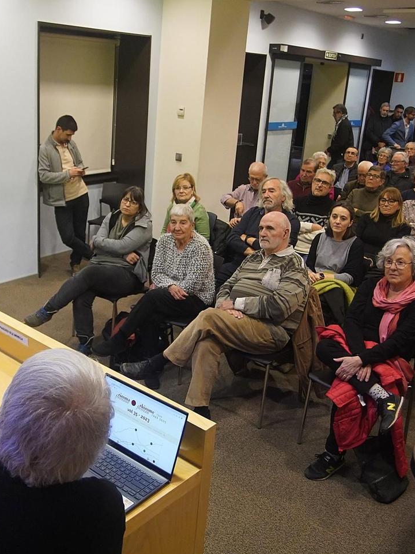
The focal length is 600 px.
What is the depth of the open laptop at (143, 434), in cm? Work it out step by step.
Edge pixels: (153, 395), (125, 511)
Real size ≈ 32.7 cm
Size in pixels = √((153 − 125)² + (511 − 395)²) = 119 px
Depth = focal length × real size / size in pixels = 600 × 32.7 / 119 = 164.9 cm
